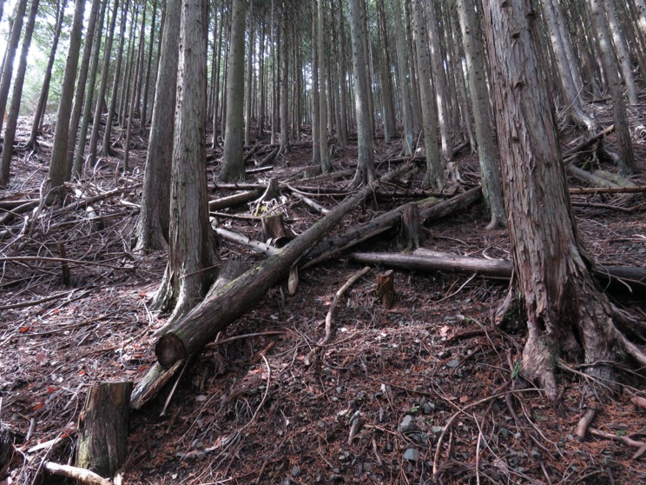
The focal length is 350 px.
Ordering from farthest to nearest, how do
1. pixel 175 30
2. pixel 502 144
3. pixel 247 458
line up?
pixel 175 30, pixel 502 144, pixel 247 458

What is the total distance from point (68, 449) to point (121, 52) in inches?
717

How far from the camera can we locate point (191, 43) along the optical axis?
4.07 meters

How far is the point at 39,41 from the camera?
61.8 feet

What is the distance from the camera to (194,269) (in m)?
4.06

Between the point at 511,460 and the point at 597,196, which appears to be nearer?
the point at 511,460

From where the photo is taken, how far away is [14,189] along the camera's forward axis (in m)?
9.15

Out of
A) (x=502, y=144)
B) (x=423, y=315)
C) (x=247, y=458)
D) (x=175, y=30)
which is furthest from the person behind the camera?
(x=175, y=30)

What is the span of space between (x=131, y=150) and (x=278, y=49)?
909 cm

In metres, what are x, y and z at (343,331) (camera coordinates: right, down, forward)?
(0.21, 0.91, 3.55)

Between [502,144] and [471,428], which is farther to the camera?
[502,144]

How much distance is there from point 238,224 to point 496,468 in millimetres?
5856

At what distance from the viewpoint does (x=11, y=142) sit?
369 inches

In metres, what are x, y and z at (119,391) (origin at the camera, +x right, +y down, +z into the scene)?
(-1.57, 1.15, 2.64)

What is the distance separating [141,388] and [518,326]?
3.25 m

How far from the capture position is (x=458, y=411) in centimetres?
240

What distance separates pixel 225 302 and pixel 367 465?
6.68 ft

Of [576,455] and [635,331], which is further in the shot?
[635,331]

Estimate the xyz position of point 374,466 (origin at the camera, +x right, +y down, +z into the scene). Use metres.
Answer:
(0.32, 1.40, 2.16)

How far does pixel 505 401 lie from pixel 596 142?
8943 millimetres

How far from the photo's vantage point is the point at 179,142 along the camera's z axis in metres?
4.08

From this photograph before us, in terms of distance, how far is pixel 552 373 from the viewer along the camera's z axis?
2.50 metres

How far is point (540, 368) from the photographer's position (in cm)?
256
